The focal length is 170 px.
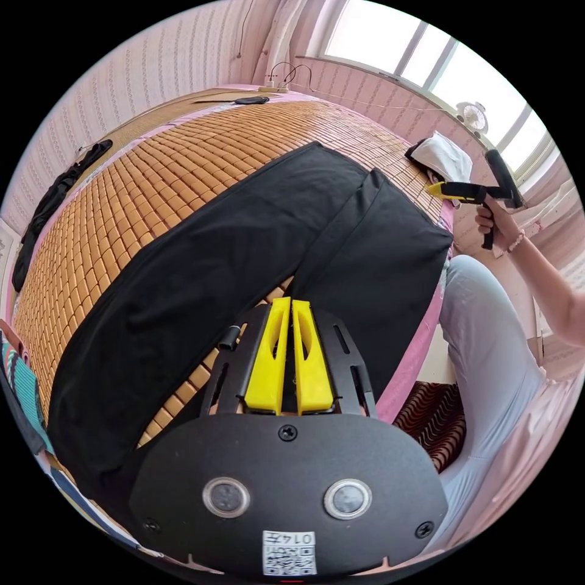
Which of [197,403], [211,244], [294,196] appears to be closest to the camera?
[197,403]

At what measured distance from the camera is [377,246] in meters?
0.268

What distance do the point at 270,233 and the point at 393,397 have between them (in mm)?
306

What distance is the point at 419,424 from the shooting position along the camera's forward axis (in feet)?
1.069

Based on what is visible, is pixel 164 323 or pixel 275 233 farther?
pixel 275 233

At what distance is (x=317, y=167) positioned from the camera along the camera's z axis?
1.042ft

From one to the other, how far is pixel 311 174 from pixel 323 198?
8.0 cm

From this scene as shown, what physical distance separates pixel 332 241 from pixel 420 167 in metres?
0.718

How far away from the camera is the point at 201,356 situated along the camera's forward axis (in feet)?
0.573

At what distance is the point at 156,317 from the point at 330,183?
383 millimetres

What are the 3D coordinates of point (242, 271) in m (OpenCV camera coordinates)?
(-0.068, -0.036, 0.215)

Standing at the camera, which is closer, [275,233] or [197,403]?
[197,403]

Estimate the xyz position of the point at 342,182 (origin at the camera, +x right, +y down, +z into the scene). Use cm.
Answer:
(10.1, -25.0, 31.1)

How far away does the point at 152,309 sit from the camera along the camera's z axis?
17.6 cm

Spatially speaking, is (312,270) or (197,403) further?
(312,270)

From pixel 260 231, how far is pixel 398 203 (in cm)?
33.6

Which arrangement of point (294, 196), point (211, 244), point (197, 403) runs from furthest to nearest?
point (294, 196) > point (211, 244) > point (197, 403)

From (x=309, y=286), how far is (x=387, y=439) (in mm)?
196

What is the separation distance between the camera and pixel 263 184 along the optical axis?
0.897 feet

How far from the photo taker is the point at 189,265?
0.204 metres

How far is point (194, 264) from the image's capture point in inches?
8.10

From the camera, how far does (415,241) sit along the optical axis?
29.5 centimetres

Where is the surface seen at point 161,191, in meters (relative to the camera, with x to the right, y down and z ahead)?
(-0.271, -0.218, 0.243)
